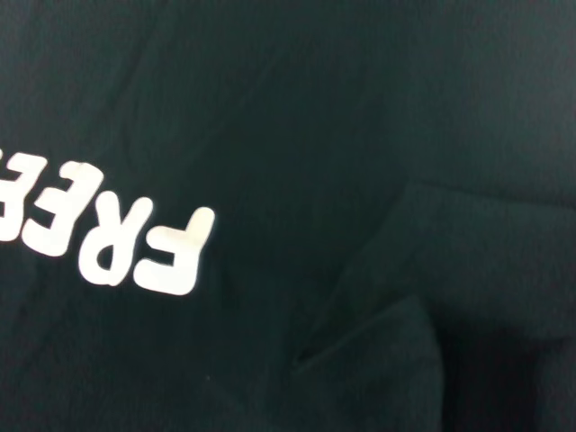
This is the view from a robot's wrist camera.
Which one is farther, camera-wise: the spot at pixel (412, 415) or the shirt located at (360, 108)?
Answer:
the shirt located at (360, 108)
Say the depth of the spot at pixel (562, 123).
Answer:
23.5 cm
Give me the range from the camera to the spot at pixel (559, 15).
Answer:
25.4 cm
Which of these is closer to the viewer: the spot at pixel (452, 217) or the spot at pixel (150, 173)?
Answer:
the spot at pixel (452, 217)
